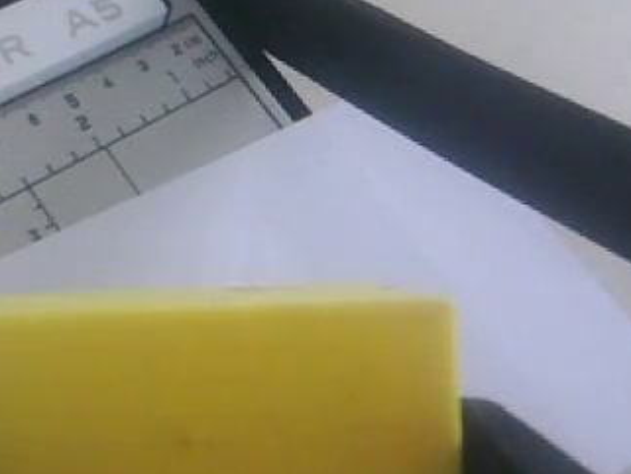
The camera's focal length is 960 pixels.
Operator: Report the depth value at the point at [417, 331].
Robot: Roughly 0.110 meters.
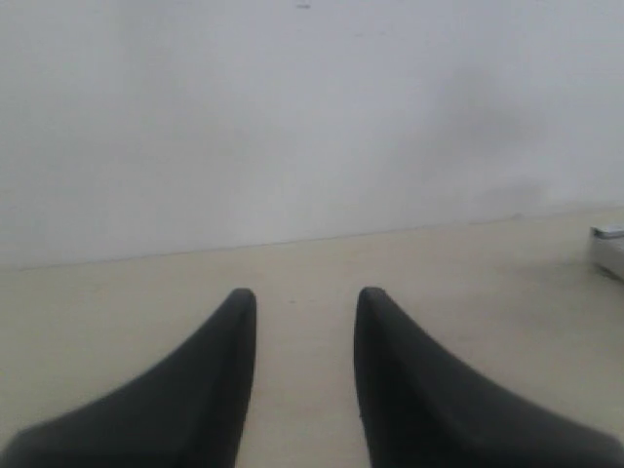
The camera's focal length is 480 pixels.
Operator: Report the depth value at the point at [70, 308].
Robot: Roughly 0.602 meters.
